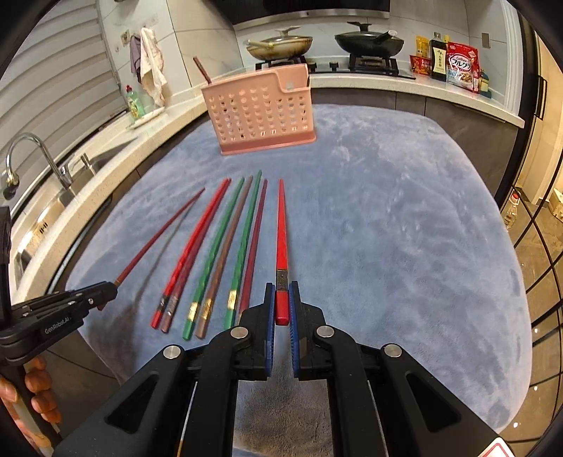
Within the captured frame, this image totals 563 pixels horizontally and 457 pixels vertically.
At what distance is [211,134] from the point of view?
497mm

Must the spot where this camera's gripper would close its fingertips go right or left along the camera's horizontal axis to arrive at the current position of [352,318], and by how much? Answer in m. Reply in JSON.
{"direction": "right", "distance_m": 0.057}

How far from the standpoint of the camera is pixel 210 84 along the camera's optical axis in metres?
0.287

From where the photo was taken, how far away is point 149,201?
34.0 centimetres

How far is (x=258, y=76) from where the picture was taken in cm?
27.5

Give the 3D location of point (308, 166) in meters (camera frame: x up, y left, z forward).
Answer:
(0.107, -0.039, 0.322)

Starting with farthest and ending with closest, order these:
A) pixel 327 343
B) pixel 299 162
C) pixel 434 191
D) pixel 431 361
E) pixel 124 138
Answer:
pixel 124 138, pixel 299 162, pixel 434 191, pixel 431 361, pixel 327 343

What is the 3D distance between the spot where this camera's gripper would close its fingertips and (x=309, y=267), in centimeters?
8.3

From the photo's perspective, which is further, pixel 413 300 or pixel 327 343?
pixel 413 300

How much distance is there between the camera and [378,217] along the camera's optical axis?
234 millimetres

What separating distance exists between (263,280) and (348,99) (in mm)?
748

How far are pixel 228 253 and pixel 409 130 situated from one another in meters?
0.440

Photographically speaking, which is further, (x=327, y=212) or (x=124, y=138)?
(x=124, y=138)

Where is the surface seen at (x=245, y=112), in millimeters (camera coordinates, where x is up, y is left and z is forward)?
(211, 64, 326)

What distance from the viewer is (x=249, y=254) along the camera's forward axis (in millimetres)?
226

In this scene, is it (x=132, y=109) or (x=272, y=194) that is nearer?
(x=272, y=194)

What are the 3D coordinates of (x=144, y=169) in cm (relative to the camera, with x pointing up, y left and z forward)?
(18.1, 37.5, 48.6)

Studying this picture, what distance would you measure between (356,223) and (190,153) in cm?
39.9

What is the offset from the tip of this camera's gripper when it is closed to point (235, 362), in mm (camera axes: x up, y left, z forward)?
(-5, 17, -67)

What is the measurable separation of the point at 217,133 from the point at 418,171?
0.354 m

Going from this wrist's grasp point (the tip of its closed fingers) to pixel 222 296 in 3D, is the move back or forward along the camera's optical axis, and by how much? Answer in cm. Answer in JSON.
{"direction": "forward", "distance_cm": 7.2}

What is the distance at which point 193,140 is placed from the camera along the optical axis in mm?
496

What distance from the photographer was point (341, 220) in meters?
0.241

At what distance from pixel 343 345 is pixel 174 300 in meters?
0.193

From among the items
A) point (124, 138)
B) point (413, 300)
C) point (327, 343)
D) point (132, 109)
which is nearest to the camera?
point (327, 343)

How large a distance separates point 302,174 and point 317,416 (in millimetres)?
292

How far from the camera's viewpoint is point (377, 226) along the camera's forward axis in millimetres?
226
